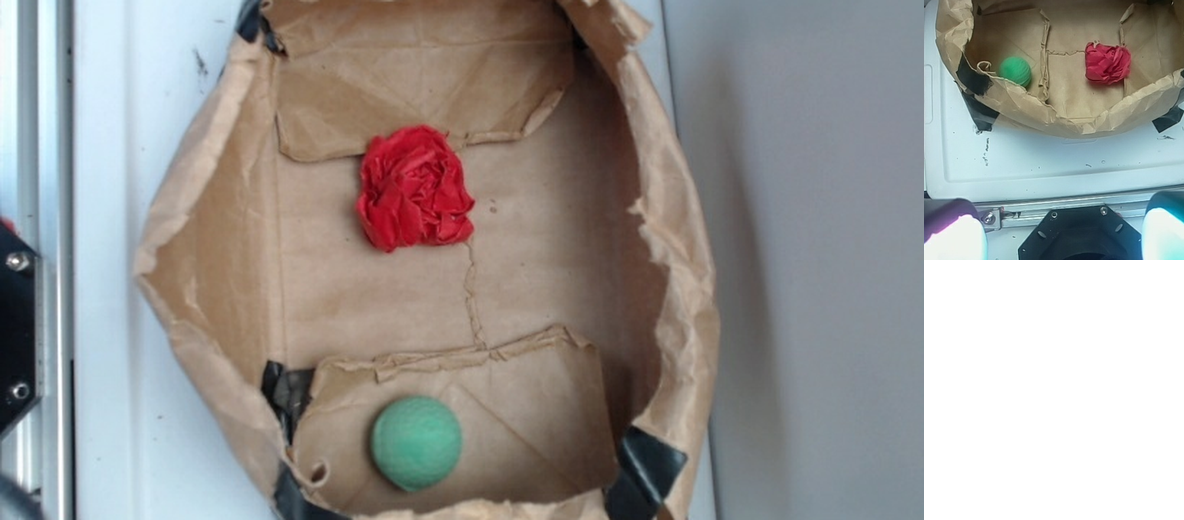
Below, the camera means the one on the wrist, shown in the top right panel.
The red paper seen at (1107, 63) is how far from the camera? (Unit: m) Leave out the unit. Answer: 0.27
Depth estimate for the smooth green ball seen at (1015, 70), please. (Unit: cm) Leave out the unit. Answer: 28
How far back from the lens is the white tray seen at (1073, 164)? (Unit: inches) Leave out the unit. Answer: 11
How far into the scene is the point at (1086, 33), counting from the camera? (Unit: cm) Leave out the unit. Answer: 31
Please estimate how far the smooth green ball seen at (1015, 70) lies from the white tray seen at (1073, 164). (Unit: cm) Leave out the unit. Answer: 14
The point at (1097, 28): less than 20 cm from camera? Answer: nope
